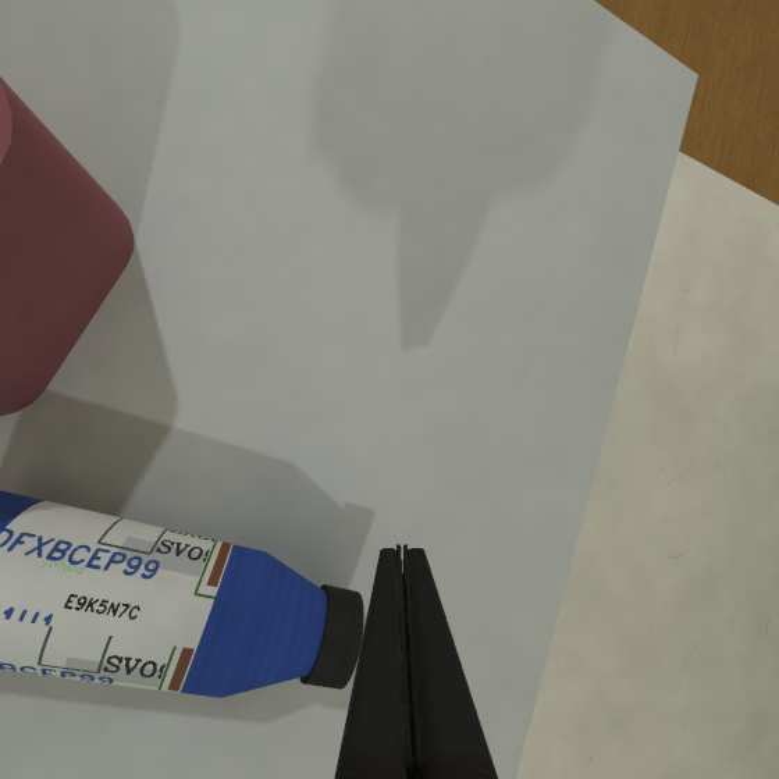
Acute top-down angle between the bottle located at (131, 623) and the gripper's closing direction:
20°
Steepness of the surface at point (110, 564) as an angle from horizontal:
49°
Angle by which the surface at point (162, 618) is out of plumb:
70°
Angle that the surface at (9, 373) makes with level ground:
90°
